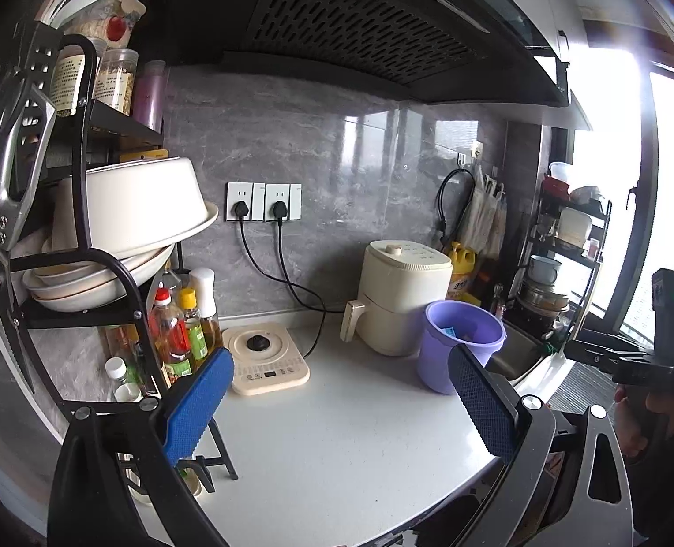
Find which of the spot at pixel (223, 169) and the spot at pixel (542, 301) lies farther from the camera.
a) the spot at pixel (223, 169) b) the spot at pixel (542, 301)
b
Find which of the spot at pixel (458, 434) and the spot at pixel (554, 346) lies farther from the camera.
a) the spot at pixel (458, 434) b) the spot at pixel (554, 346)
b
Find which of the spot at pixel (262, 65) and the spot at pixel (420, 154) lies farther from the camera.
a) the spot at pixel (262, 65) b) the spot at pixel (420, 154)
b
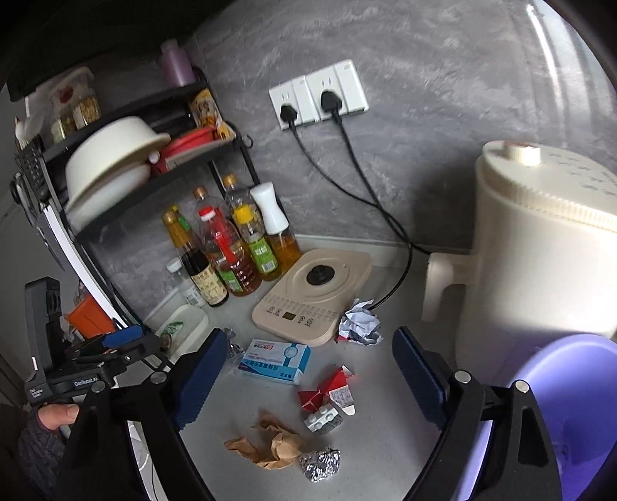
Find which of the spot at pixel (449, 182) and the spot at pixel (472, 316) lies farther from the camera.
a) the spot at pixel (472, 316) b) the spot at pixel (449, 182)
b
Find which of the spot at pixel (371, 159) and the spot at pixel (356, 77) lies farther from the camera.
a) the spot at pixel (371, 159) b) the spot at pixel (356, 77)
a
